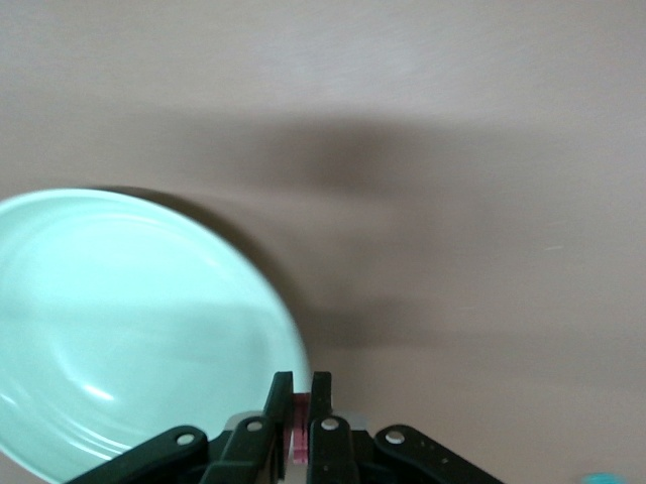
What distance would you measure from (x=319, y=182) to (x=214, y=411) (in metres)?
0.144

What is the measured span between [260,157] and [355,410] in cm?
15.6

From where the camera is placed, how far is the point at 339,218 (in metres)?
0.194

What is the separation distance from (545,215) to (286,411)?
0.490 feet

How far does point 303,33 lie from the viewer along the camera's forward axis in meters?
0.167

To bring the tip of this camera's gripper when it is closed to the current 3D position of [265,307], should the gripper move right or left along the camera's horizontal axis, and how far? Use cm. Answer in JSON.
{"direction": "left", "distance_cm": 1.9}

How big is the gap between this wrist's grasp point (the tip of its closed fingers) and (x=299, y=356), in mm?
29

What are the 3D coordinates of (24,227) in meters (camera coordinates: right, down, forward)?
(-0.142, -0.009, 0.183)

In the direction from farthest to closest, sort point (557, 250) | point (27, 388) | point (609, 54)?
point (27, 388), point (557, 250), point (609, 54)

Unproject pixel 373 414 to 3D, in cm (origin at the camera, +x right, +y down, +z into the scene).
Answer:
(2.9, 10.1, 23.3)

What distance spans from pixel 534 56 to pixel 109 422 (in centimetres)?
29.5

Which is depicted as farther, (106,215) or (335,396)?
(335,396)

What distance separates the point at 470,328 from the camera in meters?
0.210

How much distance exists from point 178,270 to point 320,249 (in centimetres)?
7.1

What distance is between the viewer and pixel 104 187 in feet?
0.641

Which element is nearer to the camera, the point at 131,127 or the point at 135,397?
the point at 131,127

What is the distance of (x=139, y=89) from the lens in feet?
0.585

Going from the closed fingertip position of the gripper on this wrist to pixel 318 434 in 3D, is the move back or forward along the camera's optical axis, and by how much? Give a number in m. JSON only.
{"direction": "back", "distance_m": 0.052}

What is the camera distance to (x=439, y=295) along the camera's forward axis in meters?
0.205

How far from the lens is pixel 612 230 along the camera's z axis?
18.8 centimetres

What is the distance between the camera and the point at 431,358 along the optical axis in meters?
0.217

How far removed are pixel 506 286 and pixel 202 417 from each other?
184 mm

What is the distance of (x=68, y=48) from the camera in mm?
174

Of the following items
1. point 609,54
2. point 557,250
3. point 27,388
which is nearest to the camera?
point 609,54

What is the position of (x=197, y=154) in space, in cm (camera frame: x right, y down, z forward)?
(-6.2, -4.4, 18.7)

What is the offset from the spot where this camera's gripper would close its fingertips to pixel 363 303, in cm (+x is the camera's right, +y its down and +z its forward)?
(3.0, -3.2, 4.4)

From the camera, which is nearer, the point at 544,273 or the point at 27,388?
the point at 544,273
